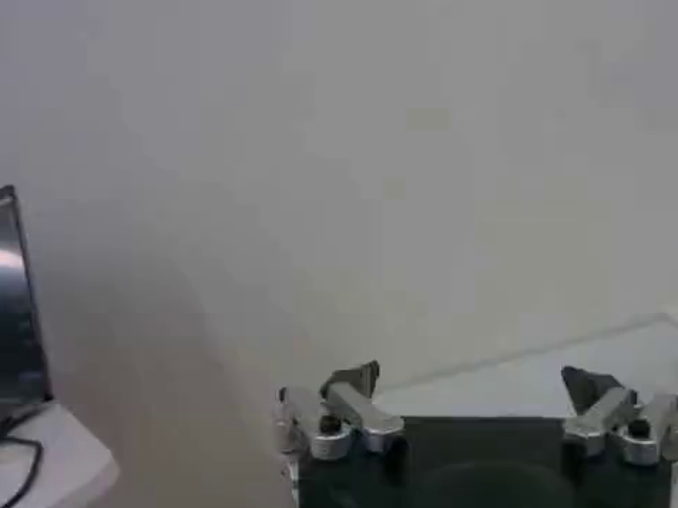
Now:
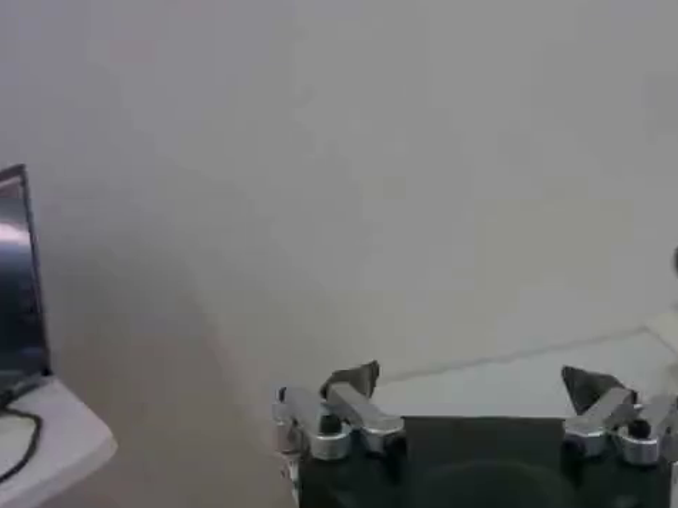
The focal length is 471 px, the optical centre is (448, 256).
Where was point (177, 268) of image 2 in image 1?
[177, 282]
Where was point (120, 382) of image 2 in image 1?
[127, 401]
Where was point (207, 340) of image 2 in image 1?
[212, 355]
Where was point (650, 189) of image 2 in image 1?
[656, 174]
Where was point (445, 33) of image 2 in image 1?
[436, 26]
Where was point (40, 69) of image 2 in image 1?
[27, 87]
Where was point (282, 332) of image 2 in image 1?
[288, 342]
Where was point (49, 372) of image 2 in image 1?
[50, 397]
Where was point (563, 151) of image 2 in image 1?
[564, 140]
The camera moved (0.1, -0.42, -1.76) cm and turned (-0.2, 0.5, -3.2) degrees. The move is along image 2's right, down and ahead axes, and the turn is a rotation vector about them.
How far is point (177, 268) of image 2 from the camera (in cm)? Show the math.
In image 1: (177, 282)
Lens distortion: small
With the camera's turn undone = (177, 282) rotated by (0.2, -0.5, 3.2) degrees = (171, 265)
Shift in x = 171 − 177 = -6 px, too small to triangulate
Estimated depth ≈ 74.3 cm
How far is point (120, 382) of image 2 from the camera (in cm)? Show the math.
In image 1: (127, 401)
Lens distortion: small
With the camera's turn undone = (127, 401) rotated by (0.2, -0.5, 3.2) degrees = (114, 382)
Shift in x = 114 − 120 = -6 px, too small to triangulate
Estimated depth ≈ 81.4 cm
